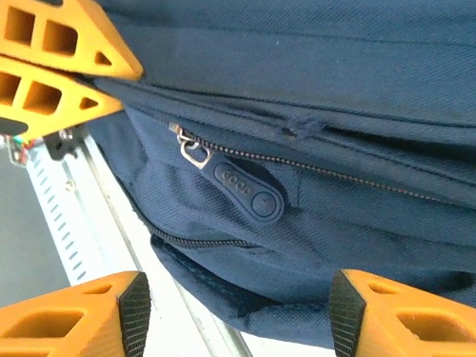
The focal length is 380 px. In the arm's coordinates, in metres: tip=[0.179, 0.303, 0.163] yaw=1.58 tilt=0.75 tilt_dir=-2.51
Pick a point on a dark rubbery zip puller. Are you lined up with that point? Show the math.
Dark rubbery zip puller: pixel (245, 188)
Where the gripper would land, going straight down: (292, 264)
Error right in the image ≈ -0.009 m
Error up in the image ≈ 0.025 m
Image right, in the arm's axes = (cos(yaw), sin(yaw)) = (cos(1.58), sin(1.58)) = (-0.009, 1.000)
Image up, in the arm's axes = (-sin(yaw), cos(yaw)) = (-1.000, -0.009)
Move = error right * image right + error up * image up = -0.009 * (-0.009, 1.000) + 0.025 * (-1.000, -0.009) = (-0.025, -0.009) m
New position = tip + move = (0.179, 0.303) + (-0.025, -0.009) = (0.154, 0.294) m
Length of the move = sqrt((-0.025)^2 + (-0.009)^2) = 0.027 m
Lined up (within 0.02 m)? 0.027 >= 0.02, so no
